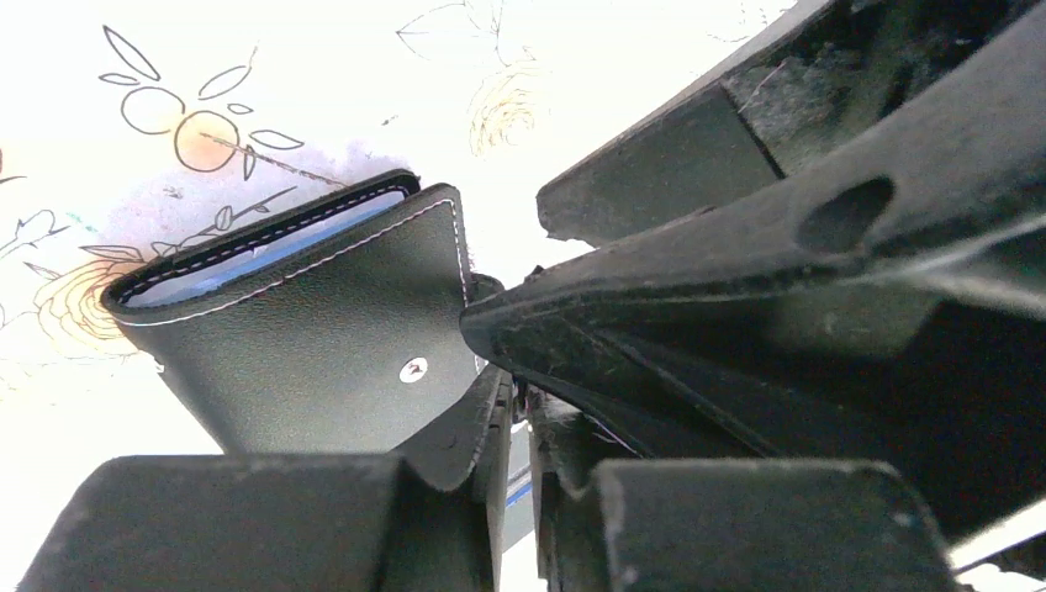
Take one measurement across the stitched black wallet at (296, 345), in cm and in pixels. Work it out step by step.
True span ≈ 7.7 cm
Opposite edges: (174, 391), (472, 280)
Apparent span = √((472 - 174)² + (391 - 280)²) = 318 px
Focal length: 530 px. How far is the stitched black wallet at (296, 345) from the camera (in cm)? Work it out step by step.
Distance from the camera = focal length · true span / apparent span = 530 · 7.7 / 318 = 12.8 cm
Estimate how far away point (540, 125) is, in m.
0.15
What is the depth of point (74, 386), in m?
0.12
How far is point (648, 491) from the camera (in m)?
0.03
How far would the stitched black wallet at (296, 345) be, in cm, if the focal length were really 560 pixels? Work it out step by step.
Distance from the camera = focal length · true span / apparent span = 560 · 7.7 / 318 = 13.6 cm
